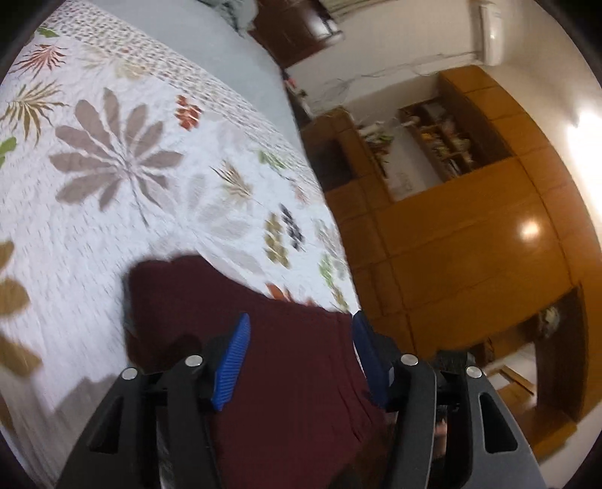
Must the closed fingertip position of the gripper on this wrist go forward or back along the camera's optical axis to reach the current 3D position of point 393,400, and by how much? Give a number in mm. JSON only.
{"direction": "back", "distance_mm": 68}

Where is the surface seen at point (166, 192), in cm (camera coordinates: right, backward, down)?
(-15.0, -21.8, -7.0)

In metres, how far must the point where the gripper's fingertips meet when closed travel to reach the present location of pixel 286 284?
0.250

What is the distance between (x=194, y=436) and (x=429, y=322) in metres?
1.569

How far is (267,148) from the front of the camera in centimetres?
51.6

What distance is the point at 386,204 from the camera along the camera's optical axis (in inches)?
63.61

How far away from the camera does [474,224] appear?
127.0cm

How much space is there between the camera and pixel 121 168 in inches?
6.43

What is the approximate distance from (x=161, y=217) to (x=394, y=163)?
246.9cm

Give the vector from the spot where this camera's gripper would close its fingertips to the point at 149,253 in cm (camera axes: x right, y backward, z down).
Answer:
(-13.5, -4.4, -3.6)

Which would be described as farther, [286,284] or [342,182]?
[342,182]

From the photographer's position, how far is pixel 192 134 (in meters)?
0.288

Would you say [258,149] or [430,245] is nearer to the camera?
[258,149]

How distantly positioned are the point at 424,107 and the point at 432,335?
2366 millimetres

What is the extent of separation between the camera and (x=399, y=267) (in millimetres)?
1474

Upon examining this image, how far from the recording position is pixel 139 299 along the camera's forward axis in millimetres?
140

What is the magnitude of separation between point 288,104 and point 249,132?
2.741 feet

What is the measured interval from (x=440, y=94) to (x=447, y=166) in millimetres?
930

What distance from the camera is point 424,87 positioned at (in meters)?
1.720

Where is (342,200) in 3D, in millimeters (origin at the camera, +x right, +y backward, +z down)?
(342, -1797, -444)

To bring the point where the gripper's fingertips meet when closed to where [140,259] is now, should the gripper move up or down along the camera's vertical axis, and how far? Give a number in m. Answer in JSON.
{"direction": "up", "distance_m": 0.031}

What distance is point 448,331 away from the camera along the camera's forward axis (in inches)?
47.26

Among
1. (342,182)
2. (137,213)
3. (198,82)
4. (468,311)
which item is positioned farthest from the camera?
(342,182)

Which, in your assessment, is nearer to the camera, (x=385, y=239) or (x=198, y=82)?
(x=198, y=82)

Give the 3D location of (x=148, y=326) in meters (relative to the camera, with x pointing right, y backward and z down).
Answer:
(-0.113, -0.137, 0.053)

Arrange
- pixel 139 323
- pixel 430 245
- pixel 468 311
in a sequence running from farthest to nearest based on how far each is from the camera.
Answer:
pixel 430 245 > pixel 468 311 > pixel 139 323

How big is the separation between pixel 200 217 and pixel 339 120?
217.1cm
